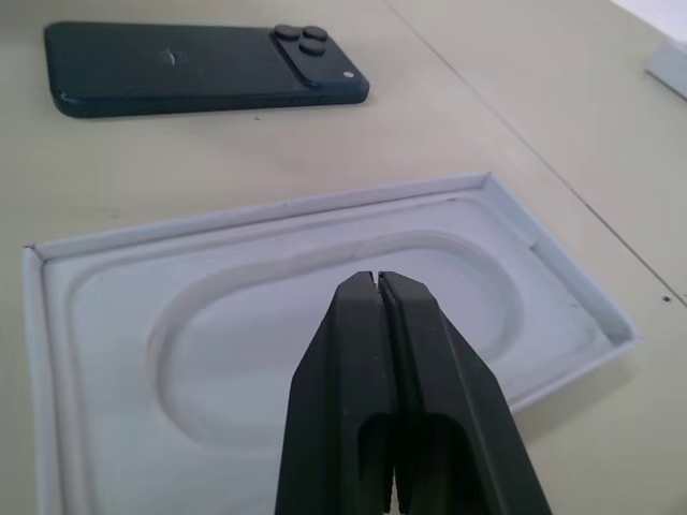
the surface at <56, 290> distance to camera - 12.6 cm
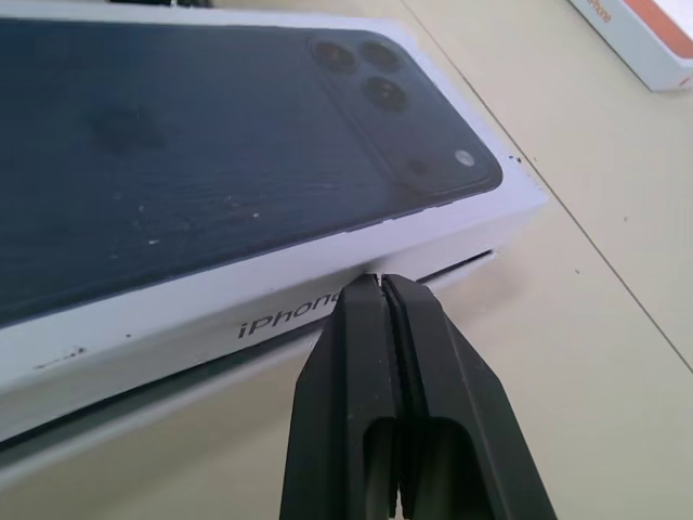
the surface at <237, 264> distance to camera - 8.6 cm
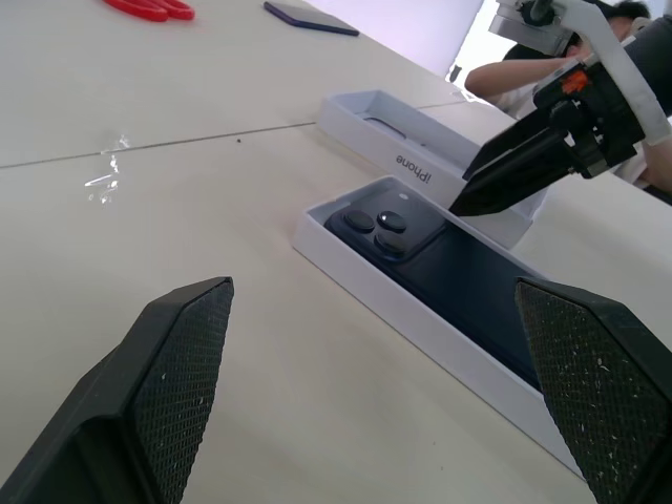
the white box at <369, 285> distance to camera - 18.1 cm
